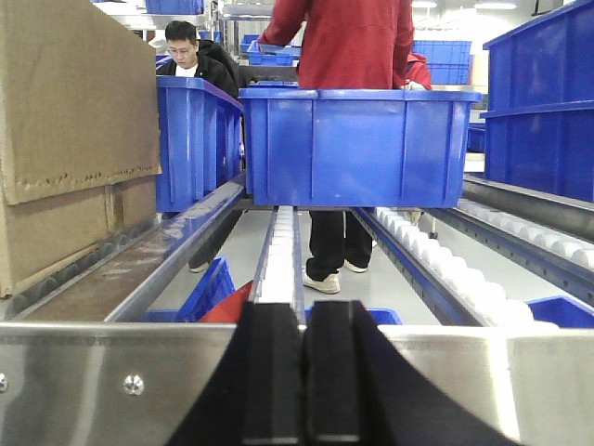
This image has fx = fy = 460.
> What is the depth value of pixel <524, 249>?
Roughly 53.7 cm
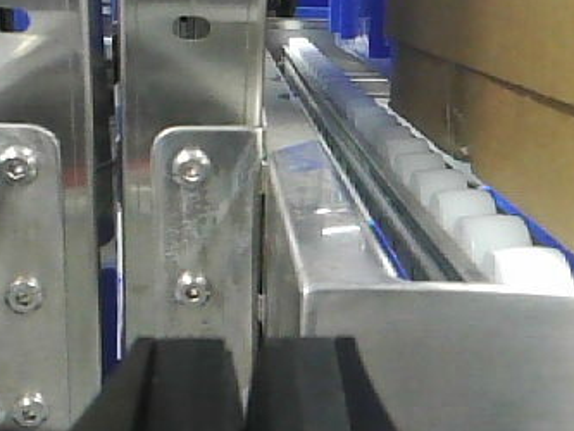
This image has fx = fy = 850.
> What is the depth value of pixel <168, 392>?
Roughly 10.0 cm
